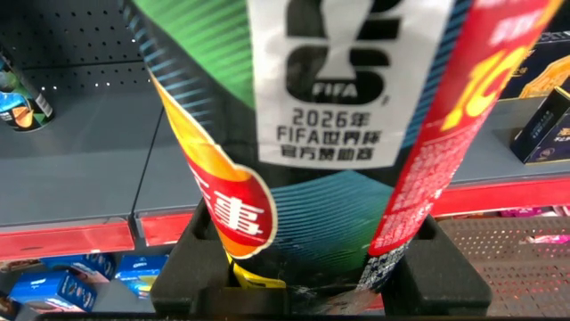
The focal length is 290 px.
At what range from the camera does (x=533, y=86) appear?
495 millimetres

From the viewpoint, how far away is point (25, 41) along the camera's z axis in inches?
17.68

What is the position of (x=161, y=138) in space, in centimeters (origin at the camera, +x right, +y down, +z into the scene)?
(-18.1, -3.2, 42.9)

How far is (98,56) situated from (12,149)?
0.19 metres

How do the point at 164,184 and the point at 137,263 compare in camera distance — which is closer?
the point at 164,184

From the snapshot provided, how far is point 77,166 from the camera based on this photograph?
40.5 centimetres

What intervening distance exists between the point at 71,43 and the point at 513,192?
27.59 inches

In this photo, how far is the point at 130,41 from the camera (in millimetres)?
463

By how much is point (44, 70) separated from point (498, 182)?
721mm

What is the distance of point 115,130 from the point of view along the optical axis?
450 mm

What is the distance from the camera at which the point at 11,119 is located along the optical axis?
45.4cm

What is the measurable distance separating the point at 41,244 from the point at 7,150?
0.19m

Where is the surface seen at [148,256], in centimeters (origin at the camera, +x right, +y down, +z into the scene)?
(-29.6, 20.9, 62.8)

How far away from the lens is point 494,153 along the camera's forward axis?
0.42m

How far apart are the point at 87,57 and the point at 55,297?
0.48 m

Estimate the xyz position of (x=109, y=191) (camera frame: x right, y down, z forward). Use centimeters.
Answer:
(-22.4, 3.9, 36.9)

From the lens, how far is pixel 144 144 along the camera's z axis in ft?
1.39

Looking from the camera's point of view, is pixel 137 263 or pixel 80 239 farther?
pixel 137 263

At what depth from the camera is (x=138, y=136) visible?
1.430ft

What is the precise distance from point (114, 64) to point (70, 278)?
469 mm
